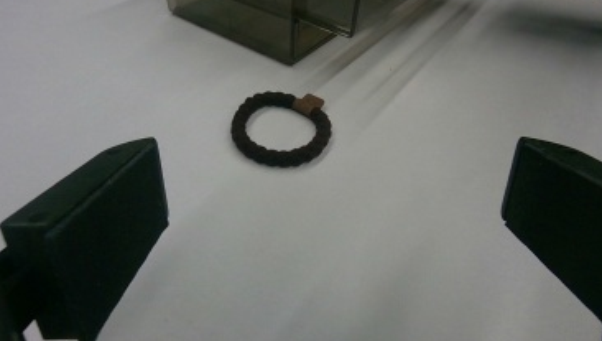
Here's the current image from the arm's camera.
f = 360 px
Of the box at pixel (290, 7) and pixel (438, 272), the one farther from the camera is the box at pixel (290, 7).
The range from the camera to pixel (541, 266) is 161 mm.
The camera is separated from pixel (189, 336) by 136 mm.
In camera coordinates, pixel (433, 88) has a depth of 256 mm.
Pixel (588, 326) lies at roughly 144 mm from the camera.
The extra depth of pixel (497, 22) over pixel (311, 295) is 189 mm.
